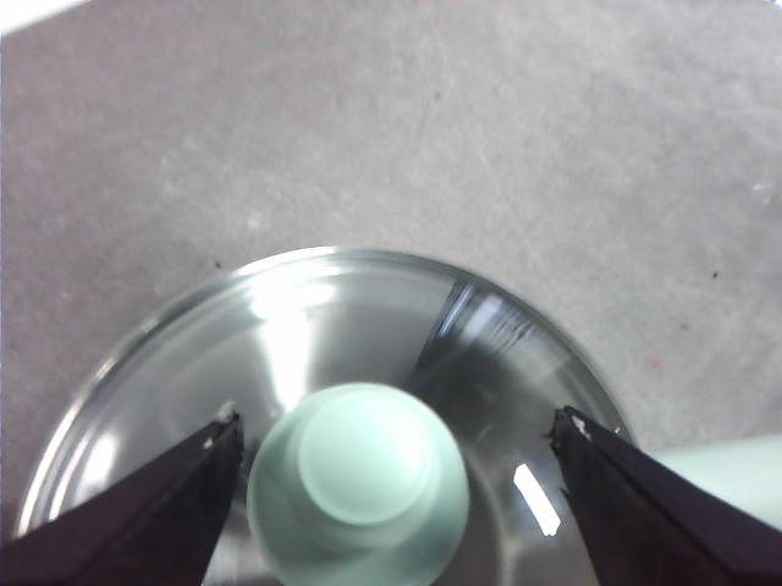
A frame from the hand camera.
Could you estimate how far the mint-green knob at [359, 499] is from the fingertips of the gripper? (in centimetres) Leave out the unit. 2.2
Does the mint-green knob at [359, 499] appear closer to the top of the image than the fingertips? no
